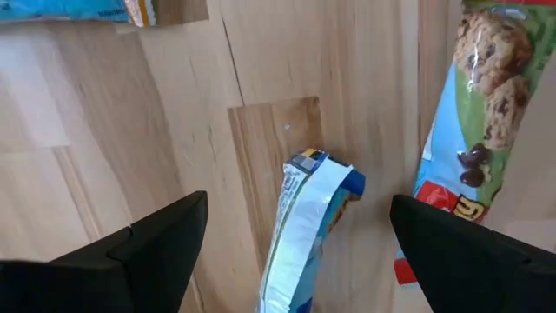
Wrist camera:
Wrist camera view: which way, up or down, to aim the gripper at the green-and-red bar seen at column 473, row 123? Up.
Should the end effector go left or right so it's aligned with the green-and-red bar seen at column 473, row 123? Right.
